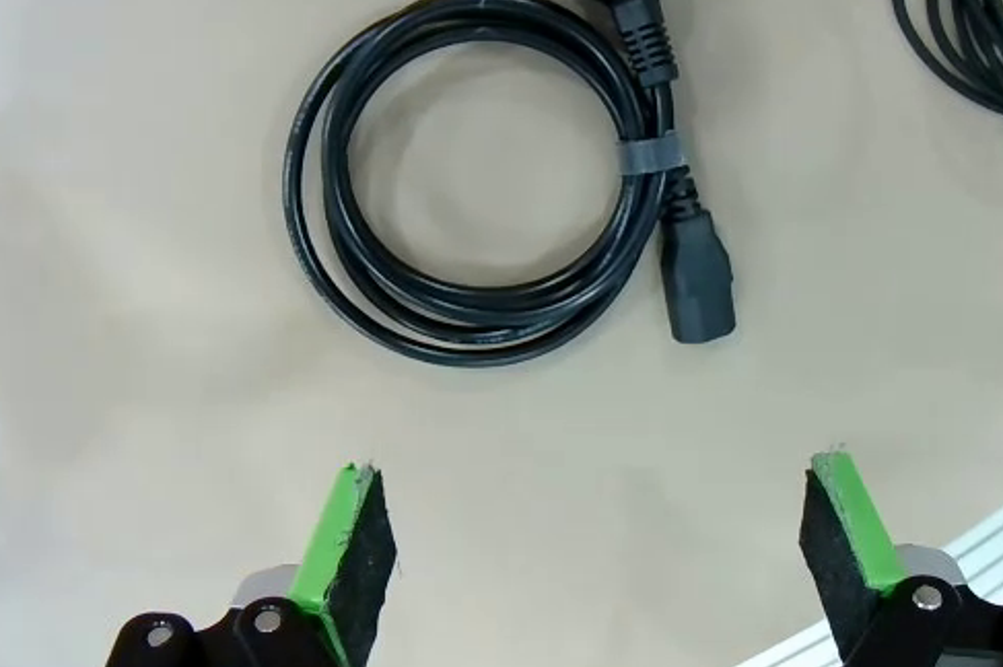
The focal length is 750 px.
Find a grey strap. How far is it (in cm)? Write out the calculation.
Pixel: (662, 155)
Opposite edges: (620, 160), (681, 148)
Size in the image = √((681 - 620)² + (160 - 148)²) = 62 px
Real size ≈ 2.0 cm
Depth = focal length × real size / size in the image = 750 × 2.0 / 62 = 24.2 cm
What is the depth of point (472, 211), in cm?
25.4
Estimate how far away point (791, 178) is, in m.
0.258
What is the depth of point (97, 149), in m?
0.237
